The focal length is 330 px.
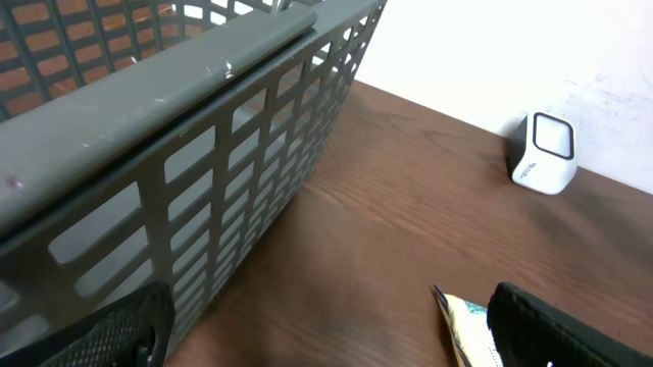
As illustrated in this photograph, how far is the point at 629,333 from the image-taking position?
15.82 inches

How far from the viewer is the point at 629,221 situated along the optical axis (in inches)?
22.18

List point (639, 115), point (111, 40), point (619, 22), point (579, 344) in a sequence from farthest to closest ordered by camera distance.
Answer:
point (639, 115), point (619, 22), point (111, 40), point (579, 344)

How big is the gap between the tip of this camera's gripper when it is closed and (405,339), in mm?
275

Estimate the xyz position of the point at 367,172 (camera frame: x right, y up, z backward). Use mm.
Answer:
(56, 16, -484)

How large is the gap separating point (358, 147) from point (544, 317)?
0.454 metres

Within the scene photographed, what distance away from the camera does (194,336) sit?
285 millimetres

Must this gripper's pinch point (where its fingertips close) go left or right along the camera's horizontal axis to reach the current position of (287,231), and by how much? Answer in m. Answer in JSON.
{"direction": "left", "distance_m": 0.047}

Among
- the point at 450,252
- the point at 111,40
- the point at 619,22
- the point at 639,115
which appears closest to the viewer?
the point at 111,40

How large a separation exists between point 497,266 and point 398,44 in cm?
41.8

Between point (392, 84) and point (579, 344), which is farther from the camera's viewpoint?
point (392, 84)

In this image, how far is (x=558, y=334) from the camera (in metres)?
0.067

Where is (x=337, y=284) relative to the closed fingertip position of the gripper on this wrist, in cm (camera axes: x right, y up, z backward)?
(0.9, -7.4, -25.6)

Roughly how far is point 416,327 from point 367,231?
12.1 centimetres

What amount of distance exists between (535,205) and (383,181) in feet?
0.858

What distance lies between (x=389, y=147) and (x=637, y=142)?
0.461 metres

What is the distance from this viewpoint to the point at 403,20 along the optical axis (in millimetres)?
582

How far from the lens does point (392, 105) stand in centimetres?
63.5

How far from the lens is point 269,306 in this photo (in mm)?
318

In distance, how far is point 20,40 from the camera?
280 mm

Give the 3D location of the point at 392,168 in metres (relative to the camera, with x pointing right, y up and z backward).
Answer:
(0.095, 0.023, -0.503)

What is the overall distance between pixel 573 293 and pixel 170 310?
50.1 cm

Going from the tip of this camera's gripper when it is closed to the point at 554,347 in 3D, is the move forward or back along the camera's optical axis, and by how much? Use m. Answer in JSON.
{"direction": "back", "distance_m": 0.026}

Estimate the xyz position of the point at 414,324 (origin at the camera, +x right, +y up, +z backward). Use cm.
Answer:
(8.9, -14.6, -34.2)

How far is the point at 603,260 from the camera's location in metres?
0.481

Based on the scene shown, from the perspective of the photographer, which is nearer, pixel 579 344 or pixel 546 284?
pixel 579 344

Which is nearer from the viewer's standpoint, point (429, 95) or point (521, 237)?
point (521, 237)
